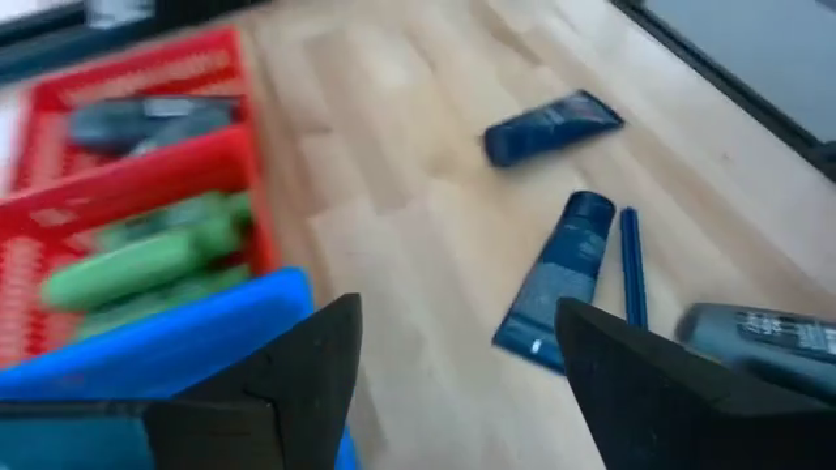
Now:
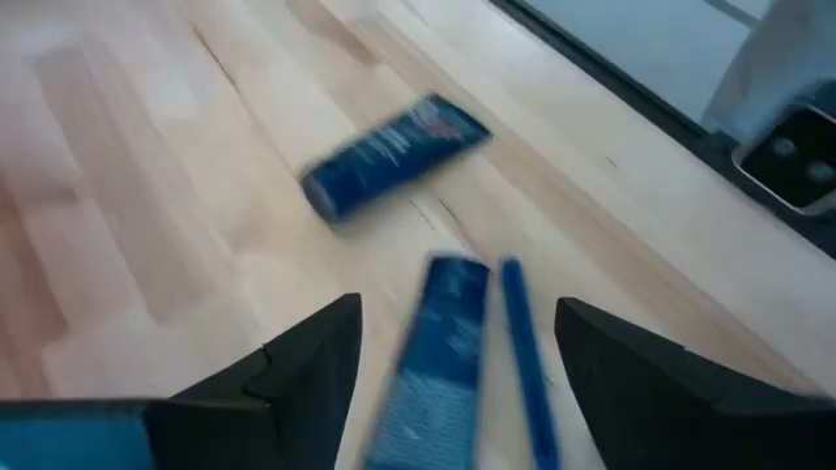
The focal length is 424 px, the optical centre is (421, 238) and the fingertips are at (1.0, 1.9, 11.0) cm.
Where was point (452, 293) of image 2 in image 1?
[587, 215]
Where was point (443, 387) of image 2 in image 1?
[571, 272]
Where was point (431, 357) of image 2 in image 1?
[565, 253]
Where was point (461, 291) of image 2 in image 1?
[594, 215]
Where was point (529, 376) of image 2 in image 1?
[634, 283]
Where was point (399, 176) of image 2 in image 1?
[550, 144]
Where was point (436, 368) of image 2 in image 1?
[568, 262]
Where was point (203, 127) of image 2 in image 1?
[411, 96]
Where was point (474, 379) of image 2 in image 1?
[595, 273]
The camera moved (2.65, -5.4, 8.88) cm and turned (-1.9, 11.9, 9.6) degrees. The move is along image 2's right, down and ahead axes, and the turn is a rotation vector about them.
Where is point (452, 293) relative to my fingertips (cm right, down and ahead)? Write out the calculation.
Match in image 1: (587, 215)
Lens distortion: small
With the camera's turn undone = (587, 215) rotated by (1.9, -11.9, -9.6) degrees = (486, 184)
Disparity in y = 184 - 293 = -109 px
Pixels from centre = 184 - 238 = -54 px
Depth = (focal length * move down - pixels from centre * move ahead) / disparity = (424 * (-5.4) - (-54) * 8.88) / (-109) = (-2289.6 - (-479.52)) / (-109) = -1810.08 / (-109) = 16.6 cm
Right of the camera = (x - centre x) * depth / focal length = (452 - 421) * 16.6 / 424 = 1.2 cm
Down from the camera = (y - centre y) * depth / focal length = (293 - 238) * 16.6 / 424 = 2.2 cm
Offset = (right, down, depth) - fingertips = (1.2, 2.2, 16.6) - (1.0, 1.9, 11.0) = (0.2, 0.3, 5.6) cm
If I closed now, would that point be between the fingertips? no
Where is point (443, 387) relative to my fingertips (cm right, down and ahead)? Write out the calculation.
Match in image 1: (571, 272)
Lens distortion: small
With the camera's turn undone = (571, 272) rotated by (1.9, -11.9, -9.6) degrees = (480, 240)
Disparity in y = 240 - 387 = -147 px
Pixels from centre = 240 - 238 = 2 px
Depth = (focal length * move down - pixels from centre * move ahead) / disparity = (424 * (-5.4) - 2 * 8.88) / (-147) = (-2289.6 - 17.76) / (-147) = -2307.36 / (-147) = 15.7 cm
Right of the camera = (x - centre x) * depth / focal length = (443 - 421) * 15.7 / 424 = 0.8 cm
Down from the camera = (y - centre y) * depth / focal length = (387 - 238) * 15.7 / 424 = 5.5 cm
Offset = (right, down, depth) - fingertips = (0.8, 5.5, 15.7) - (1.0, 1.9, 11.0) = (-0.2, 3.6, 4.7) cm
If I closed now, would that point be between the fingertips? no
